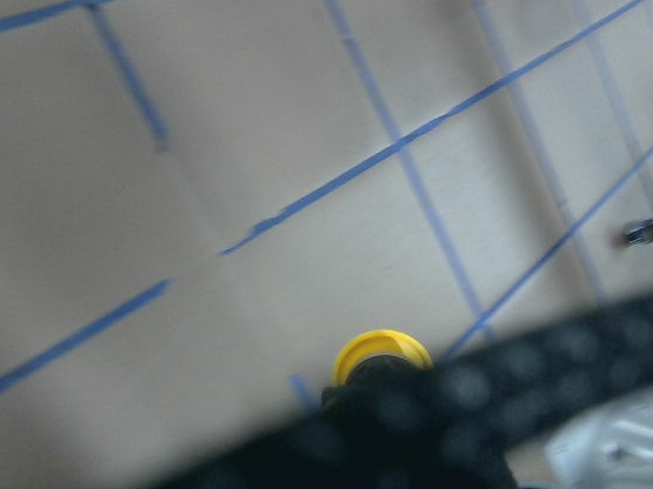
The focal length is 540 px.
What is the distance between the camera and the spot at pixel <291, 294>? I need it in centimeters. about 56.9 centimeters
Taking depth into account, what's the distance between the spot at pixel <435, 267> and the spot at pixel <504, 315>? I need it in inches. about 5.6 inches
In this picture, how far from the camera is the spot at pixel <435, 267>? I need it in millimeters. about 709 millimeters
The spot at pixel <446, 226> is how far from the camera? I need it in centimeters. about 73.1 centimeters
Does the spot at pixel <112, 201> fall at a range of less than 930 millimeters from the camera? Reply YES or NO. YES
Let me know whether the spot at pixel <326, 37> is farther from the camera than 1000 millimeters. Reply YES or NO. NO
